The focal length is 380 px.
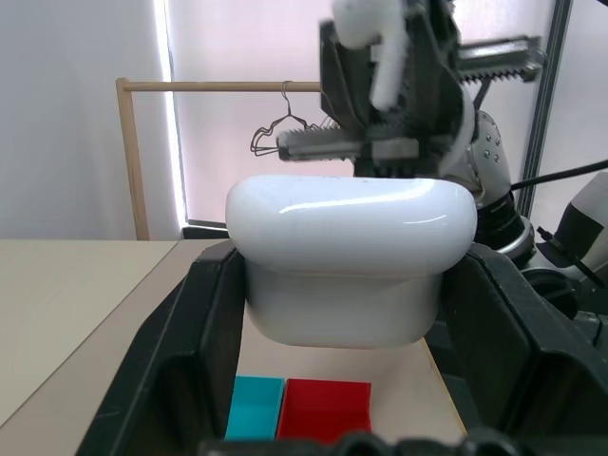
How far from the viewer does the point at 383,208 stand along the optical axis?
7.5 centimetres

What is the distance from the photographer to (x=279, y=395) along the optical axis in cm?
32.7

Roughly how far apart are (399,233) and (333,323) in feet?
0.103

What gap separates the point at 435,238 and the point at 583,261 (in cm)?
33.5

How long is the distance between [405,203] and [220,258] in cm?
4.1

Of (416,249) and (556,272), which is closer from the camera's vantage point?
(416,249)

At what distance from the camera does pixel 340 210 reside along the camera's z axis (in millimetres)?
75

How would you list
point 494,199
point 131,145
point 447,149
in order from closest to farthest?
point 447,149 → point 494,199 → point 131,145

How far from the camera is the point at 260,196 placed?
7.8cm

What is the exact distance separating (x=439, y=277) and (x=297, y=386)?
0.273 meters

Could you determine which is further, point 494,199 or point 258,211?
point 494,199

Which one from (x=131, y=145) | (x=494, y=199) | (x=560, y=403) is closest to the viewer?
(x=560, y=403)

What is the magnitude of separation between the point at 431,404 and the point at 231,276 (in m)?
0.314

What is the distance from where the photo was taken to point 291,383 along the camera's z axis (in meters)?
0.329

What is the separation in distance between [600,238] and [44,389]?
1.789 feet

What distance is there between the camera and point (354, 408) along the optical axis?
1.049ft

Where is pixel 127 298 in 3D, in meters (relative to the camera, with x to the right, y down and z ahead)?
(-0.266, 0.105, 0.560)

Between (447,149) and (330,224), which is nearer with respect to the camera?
(330,224)

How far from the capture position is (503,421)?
0.067 metres

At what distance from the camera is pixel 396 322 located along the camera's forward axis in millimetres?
92

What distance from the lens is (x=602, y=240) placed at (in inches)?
12.39

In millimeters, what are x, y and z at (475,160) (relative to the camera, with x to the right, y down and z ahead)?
(125, -51, 271)

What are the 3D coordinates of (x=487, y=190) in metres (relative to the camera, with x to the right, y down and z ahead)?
(0.141, -0.030, 0.286)
